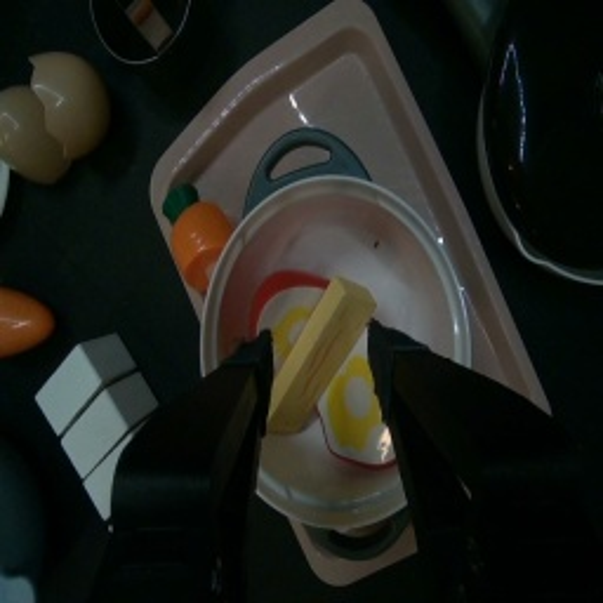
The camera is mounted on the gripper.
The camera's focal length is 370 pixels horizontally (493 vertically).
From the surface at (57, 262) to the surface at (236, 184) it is 14 centimetres.
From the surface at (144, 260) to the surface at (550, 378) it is 26 centimetres.
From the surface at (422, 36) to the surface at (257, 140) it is 11 centimetres.
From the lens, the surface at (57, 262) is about 26 centimetres away.
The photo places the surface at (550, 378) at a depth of 22 centimetres.
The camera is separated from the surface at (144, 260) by 25 centimetres.
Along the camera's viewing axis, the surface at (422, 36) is 22 centimetres out.
